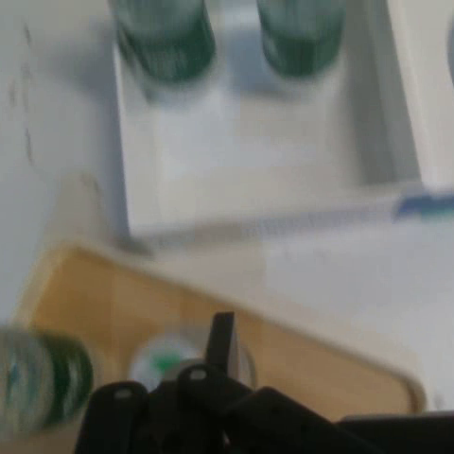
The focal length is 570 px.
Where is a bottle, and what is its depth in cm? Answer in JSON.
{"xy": [21, 382], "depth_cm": 30.0}
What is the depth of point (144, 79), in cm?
43.9
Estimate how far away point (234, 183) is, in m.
0.456
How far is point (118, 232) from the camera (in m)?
0.455
